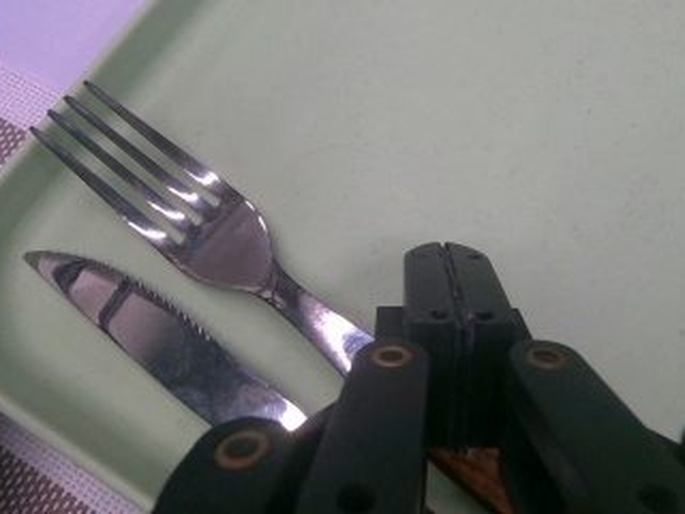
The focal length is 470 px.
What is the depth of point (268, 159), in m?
0.126
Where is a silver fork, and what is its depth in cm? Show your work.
Position in the image: (221, 253)
Edges: (176, 266), (236, 193)
Apparent size = √((236 - 176)² + (266 - 193)²) = 94 px
Physical size ≈ 2.4 cm
Distance = focal length × physical size / apparent size = 470 × 2.4 / 94 = 12.0 cm
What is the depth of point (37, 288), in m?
0.117
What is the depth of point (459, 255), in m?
0.098
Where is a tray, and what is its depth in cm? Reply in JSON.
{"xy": [591, 140], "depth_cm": 12.7}
